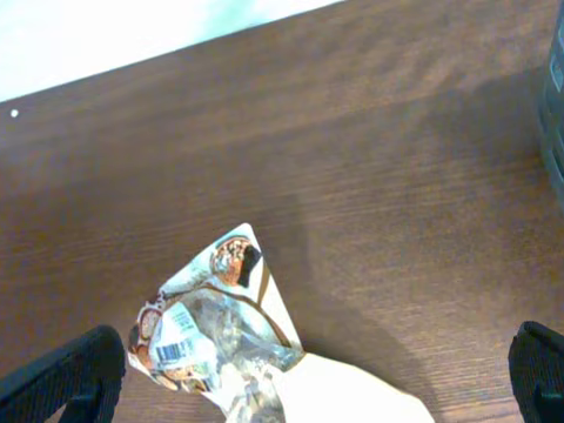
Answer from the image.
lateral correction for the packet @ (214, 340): left
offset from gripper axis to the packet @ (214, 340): 7.3 centimetres left, then 11.3 centimetres down
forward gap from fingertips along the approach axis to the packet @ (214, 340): 11.6 centimetres
